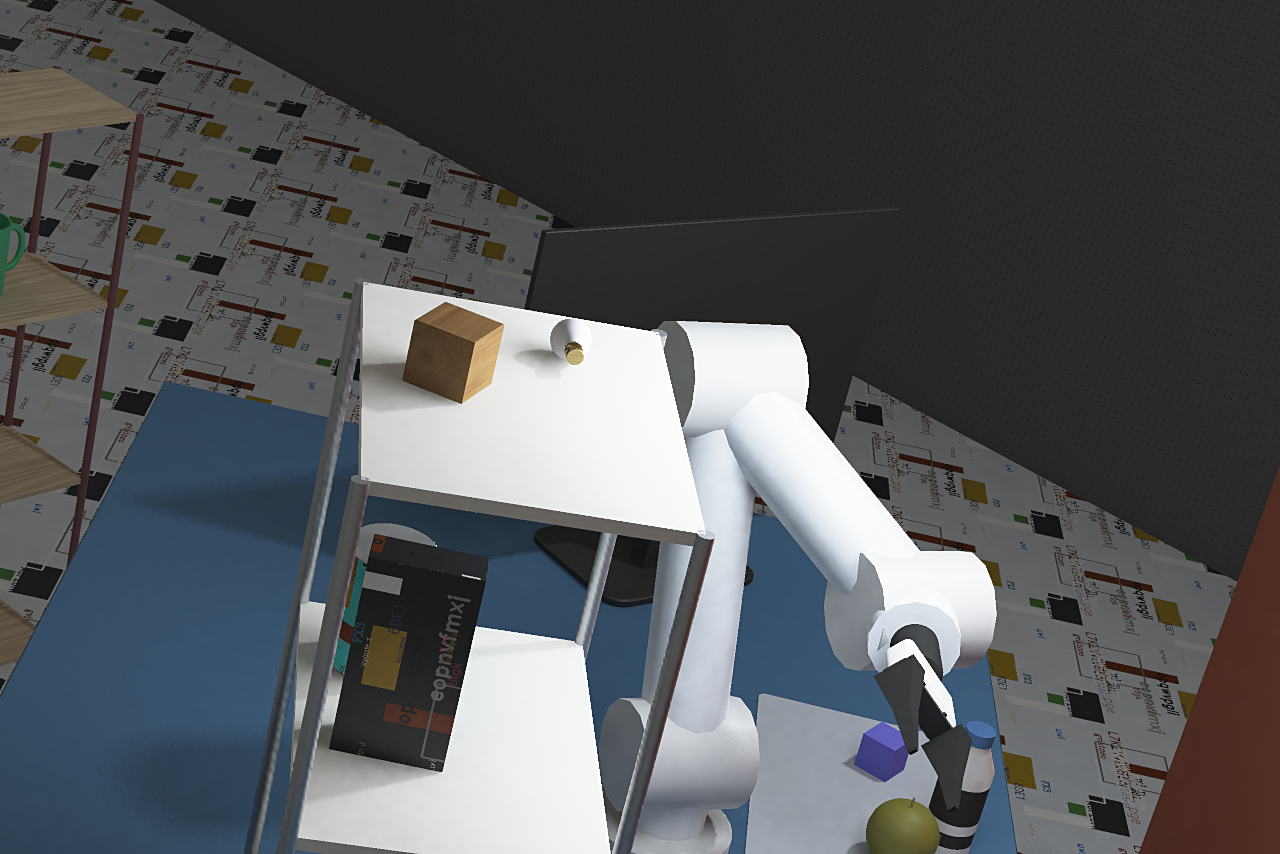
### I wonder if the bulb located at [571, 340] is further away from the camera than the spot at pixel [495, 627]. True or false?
False

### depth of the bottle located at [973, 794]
2.57 m

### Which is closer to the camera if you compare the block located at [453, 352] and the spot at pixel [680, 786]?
The block located at [453, 352]

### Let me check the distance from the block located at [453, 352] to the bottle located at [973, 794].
0.92 m

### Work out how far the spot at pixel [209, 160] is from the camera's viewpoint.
5.86 m

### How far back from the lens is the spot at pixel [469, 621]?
1.94 m

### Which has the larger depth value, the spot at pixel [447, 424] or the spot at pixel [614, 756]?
The spot at pixel [614, 756]

